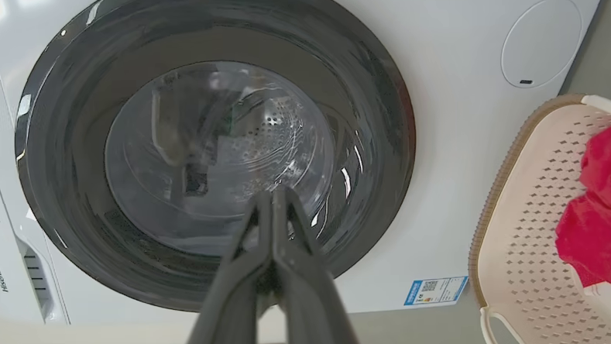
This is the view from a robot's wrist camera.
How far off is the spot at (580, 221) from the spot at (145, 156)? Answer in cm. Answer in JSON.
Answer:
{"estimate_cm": 54.3}
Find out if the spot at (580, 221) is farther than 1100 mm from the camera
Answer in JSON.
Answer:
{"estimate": false}
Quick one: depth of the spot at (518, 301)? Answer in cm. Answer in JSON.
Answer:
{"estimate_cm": 50.3}
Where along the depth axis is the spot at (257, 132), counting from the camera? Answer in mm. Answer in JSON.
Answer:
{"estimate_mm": 517}
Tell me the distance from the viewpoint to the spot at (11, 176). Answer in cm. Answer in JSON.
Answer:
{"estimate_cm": 46.7}
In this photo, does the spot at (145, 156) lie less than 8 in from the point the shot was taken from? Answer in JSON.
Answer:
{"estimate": false}
